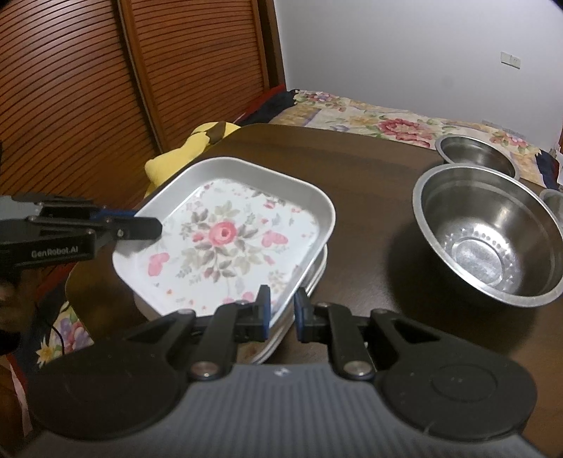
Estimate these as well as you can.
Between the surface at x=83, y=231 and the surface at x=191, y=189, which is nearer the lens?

The surface at x=83, y=231

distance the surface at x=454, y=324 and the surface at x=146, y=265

~9.8 inches

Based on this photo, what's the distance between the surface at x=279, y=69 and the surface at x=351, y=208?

~51.1 inches

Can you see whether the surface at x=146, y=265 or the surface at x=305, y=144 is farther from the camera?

The surface at x=305, y=144

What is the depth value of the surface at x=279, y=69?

~49.0 inches

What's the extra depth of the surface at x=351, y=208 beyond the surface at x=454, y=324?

~4.6 inches

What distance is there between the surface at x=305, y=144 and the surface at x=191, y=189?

~10.0 inches

